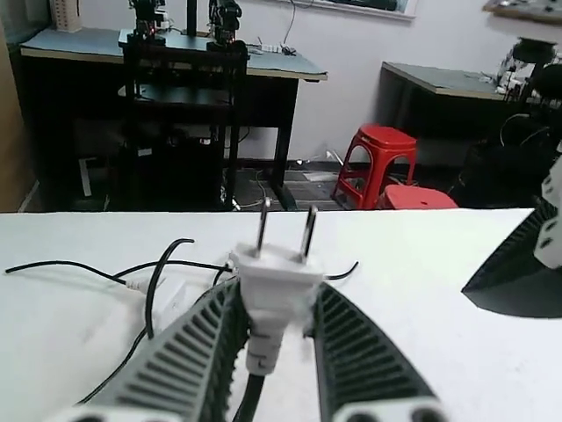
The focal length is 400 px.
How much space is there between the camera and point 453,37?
2.36 m

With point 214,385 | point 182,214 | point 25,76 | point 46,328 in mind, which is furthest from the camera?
point 25,76

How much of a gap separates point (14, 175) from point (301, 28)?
1.54m

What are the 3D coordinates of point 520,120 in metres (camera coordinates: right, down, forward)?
(1.208, -0.460, 2.014)

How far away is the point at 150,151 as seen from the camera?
5.140 ft

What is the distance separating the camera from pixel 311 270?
0.11 meters

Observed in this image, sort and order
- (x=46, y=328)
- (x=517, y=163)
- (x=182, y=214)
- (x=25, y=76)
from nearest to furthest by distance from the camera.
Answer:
(x=46, y=328), (x=182, y=214), (x=25, y=76), (x=517, y=163)

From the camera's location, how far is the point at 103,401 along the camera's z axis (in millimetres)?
78

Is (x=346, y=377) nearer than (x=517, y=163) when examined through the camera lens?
Yes

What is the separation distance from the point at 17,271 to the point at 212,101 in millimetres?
1016

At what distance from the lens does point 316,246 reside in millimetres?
526

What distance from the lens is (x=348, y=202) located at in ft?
7.24

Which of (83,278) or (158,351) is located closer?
(158,351)

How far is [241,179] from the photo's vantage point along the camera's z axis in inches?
87.23

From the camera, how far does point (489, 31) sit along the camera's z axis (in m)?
2.40

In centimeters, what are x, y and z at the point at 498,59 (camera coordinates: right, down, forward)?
(136.1, -95.7, 249.7)

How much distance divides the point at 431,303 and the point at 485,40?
250.7 cm

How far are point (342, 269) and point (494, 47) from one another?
2.56 m

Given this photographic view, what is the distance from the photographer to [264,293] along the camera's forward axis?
113 millimetres

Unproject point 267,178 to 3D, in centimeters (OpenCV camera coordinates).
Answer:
(-8.4, -19.4, 228.5)

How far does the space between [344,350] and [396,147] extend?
2.01m

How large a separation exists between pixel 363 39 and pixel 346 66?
16.6 centimetres

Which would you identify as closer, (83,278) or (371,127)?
(83,278)
